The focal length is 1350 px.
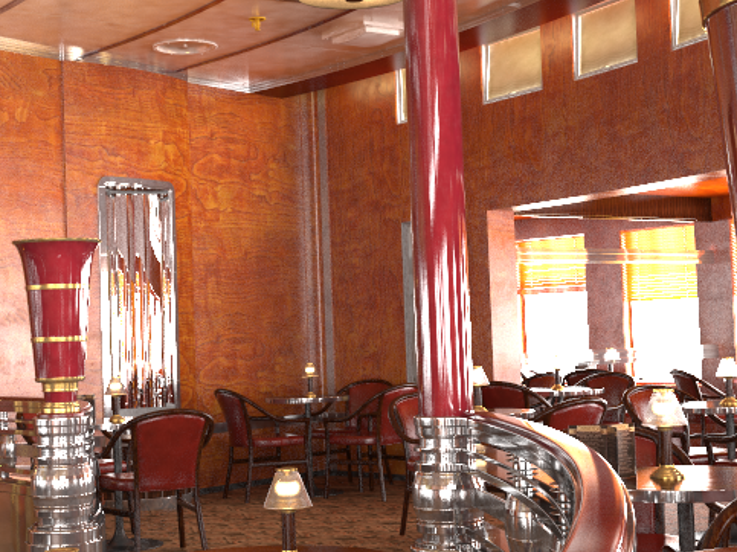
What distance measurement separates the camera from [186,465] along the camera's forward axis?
7139 millimetres

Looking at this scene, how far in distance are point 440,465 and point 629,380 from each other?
5591mm

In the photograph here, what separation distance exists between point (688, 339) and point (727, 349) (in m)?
0.39

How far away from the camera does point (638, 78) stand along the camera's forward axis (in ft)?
28.4

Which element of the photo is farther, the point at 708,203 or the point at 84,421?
the point at 708,203

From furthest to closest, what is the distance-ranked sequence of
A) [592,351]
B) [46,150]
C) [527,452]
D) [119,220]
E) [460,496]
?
[592,351]
[119,220]
[46,150]
[460,496]
[527,452]

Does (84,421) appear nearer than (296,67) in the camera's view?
Yes

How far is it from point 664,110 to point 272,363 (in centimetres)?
404

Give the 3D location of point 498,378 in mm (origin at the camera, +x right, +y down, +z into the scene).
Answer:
(953, 757, 9988)

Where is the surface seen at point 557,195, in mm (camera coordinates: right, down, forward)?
(1307, -555, 9385)

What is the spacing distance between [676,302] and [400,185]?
2.61 m

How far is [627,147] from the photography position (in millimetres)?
8749

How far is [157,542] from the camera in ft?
25.6

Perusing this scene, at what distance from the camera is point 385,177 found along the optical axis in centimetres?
1092

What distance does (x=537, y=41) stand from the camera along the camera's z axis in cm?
964

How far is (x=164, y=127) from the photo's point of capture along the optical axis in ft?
32.9

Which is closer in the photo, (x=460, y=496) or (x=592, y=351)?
(x=460, y=496)

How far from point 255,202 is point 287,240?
0.48 meters

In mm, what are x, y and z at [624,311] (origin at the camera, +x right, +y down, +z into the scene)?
(2085, 291, 11068)

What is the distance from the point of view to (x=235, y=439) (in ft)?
32.1

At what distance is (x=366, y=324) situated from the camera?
11071 mm

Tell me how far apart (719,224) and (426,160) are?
7.27m

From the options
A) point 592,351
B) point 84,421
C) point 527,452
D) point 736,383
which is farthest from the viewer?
point 736,383
